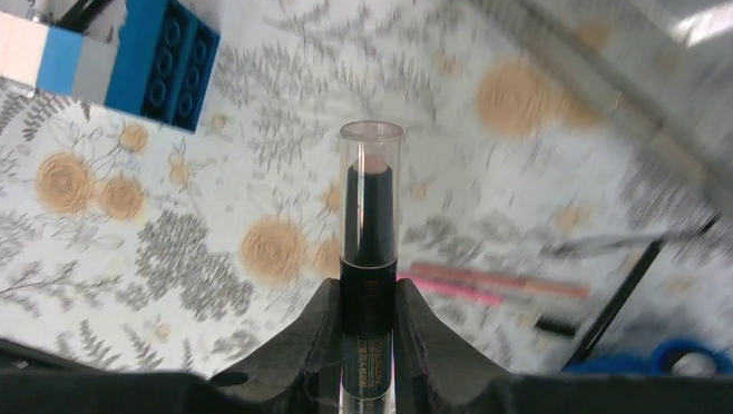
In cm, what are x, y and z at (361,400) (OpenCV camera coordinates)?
(-0.2, 5.8, 14.1)

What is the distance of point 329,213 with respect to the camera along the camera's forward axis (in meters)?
0.298

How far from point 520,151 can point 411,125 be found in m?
0.066

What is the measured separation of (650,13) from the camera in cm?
27.7

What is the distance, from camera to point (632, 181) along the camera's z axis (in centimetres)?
27.9

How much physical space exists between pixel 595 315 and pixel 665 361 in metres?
0.047

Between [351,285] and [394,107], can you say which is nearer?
[351,285]

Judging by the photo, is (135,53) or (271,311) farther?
(271,311)

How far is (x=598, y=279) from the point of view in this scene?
281 mm

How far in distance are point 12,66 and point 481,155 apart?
257mm

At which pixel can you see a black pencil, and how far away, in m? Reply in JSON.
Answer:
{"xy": [618, 303], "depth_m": 0.278}

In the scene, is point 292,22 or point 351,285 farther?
point 292,22

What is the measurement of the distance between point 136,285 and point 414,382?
288 millimetres

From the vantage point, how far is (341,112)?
29.7 cm

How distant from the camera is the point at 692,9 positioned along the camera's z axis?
27.5 cm

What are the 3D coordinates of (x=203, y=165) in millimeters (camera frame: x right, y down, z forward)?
(-103, -26, 306)

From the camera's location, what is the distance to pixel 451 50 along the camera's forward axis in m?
0.289

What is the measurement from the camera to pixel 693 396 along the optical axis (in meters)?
0.032
